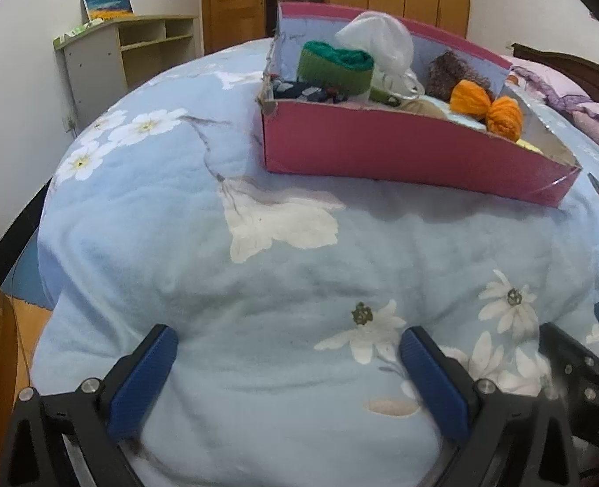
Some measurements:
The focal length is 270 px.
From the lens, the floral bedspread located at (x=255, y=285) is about 0.109 meters away.
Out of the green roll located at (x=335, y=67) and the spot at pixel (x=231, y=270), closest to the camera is the spot at pixel (x=231, y=270).
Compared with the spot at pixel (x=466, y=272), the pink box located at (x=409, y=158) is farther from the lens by 0.032 meters.
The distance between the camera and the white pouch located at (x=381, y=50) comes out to 0.125 meters.
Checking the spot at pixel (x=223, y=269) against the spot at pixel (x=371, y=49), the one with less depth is the spot at pixel (x=223, y=269).
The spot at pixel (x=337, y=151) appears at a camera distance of 0.151 meters.
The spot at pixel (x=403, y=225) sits 0.138 meters from the camera.
